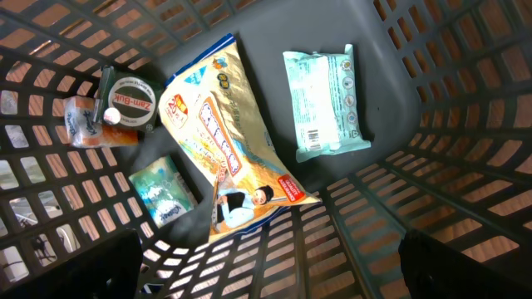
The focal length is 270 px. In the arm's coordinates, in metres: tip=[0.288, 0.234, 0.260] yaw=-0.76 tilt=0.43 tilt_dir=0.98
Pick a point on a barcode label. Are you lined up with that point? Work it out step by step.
Barcode label: pixel (312, 136)
Where the gripper would land: (280, 179)
Gap right in the image: about 0.034 m
Gap up in the image: about 0.042 m
Image right, in the arm's axes = (cos(yaw), sin(yaw)) = (cos(-0.76), sin(-0.76)) = (0.725, -0.689)
Image up, in the arm's axes = (-sin(yaw), cos(yaw)) = (0.689, 0.725)
Move = gap right * image right + gap up * image up = 0.034 * (0.725, -0.689) + 0.042 * (0.689, 0.725) = (0.054, 0.007) m
Goal = tip + move = (0.288, 0.234) + (0.054, 0.007) = (0.342, 0.241) m
Length of the move = sqrt(0.054^2 + 0.007^2) = 0.054 m
Lined up (within 0.02 m)? 0.054 >= 0.02, so no
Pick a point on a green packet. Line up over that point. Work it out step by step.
Green packet: pixel (320, 73)
Where the gripper would land: (280, 179)
Gap right in the image: about 0.041 m
Gap up in the image: about 0.111 m
Image right, in the arm's axes = (cos(yaw), sin(yaw)) = (cos(-0.76), sin(-0.76)) = (0.725, -0.689)
Image up, in the arm's axes = (-sin(yaw), cos(yaw)) = (0.689, 0.725)
Move = gap right * image right + gap up * image up = 0.041 * (0.725, -0.689) + 0.111 * (0.689, 0.725) = (0.106, 0.052) m
Goal = tip + move = (0.288, 0.234) + (0.106, 0.052) = (0.394, 0.286) m
Length of the move = sqrt(0.106^2 + 0.052^2) = 0.118 m
Lined up before the move (within 0.02 m)? 0.118 >= 0.02, so no
